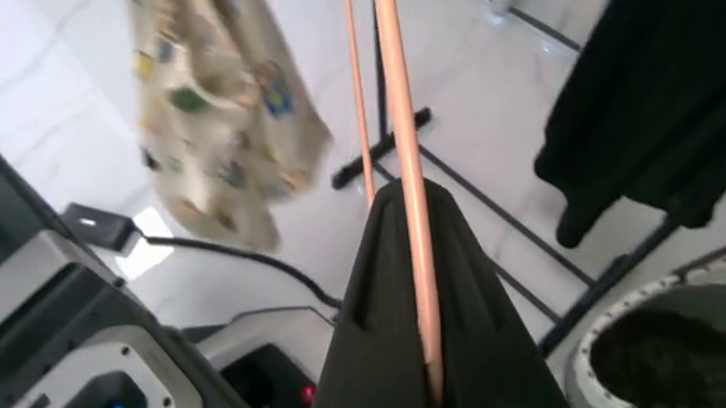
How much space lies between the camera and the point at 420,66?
5.241 ft

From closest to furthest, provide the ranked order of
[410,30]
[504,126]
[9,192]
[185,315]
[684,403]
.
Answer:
[9,192] → [684,403] → [185,315] → [504,126] → [410,30]

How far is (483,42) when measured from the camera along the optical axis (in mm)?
1639

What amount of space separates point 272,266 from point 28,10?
5.219ft

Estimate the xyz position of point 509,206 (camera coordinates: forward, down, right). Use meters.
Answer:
(1.291, 0.006, 0.424)

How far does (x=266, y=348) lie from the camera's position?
2.903ft

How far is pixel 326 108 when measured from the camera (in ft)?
4.969

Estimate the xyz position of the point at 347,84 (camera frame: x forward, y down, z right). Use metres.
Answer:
(1.558, -0.412, -0.051)

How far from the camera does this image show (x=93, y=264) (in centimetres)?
43.4

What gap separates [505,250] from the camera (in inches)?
48.08

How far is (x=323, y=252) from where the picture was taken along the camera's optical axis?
49.38 inches

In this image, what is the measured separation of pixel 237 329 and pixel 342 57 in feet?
3.524

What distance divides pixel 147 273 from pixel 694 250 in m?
1.475

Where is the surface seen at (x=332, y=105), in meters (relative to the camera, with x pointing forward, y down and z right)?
(1.528, -0.333, -0.102)

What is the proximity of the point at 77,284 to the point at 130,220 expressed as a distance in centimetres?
96.9

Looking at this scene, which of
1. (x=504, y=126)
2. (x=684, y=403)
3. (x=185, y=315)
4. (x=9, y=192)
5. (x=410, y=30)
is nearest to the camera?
(x=9, y=192)

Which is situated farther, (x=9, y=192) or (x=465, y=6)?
(x=465, y=6)

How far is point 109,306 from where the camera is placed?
16.60 inches

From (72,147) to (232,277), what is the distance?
0.748 metres

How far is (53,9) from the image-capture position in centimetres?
183.8

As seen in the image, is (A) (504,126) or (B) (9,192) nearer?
(B) (9,192)

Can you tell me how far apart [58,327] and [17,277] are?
59mm

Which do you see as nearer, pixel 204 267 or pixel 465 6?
pixel 204 267
